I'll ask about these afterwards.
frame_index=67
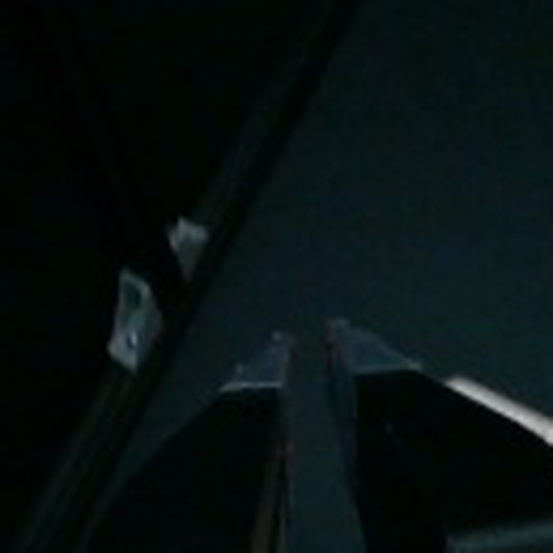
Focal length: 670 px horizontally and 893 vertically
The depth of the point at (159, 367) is 0.37 metres.
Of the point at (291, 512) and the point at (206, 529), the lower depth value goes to the point at (206, 529).
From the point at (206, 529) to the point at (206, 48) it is 0.32 metres.
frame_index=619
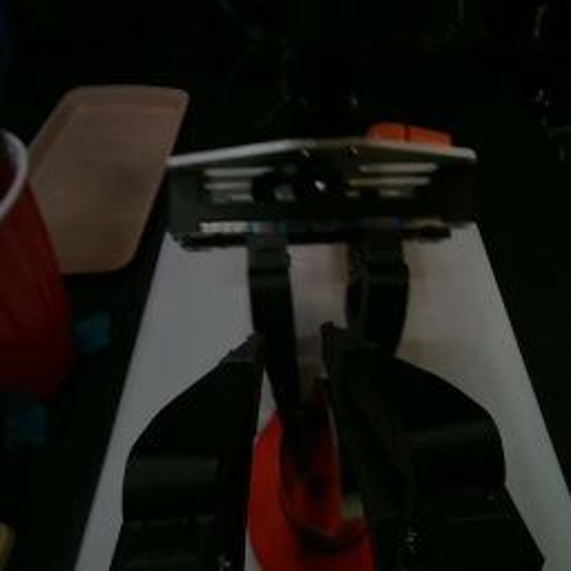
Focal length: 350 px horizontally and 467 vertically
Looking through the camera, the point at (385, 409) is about 0.08 metres away.
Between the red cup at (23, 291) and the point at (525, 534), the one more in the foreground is the point at (525, 534).
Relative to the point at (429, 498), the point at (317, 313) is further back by 0.18 metres.
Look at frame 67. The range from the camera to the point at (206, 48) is 0.37 metres.
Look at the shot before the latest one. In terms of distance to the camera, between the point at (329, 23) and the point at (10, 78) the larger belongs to the point at (329, 23).
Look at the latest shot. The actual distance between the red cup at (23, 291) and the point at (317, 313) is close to 0.17 metres.
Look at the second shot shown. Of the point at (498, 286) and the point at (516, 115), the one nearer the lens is the point at (498, 286).
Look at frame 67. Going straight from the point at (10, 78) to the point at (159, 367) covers 0.15 metres.
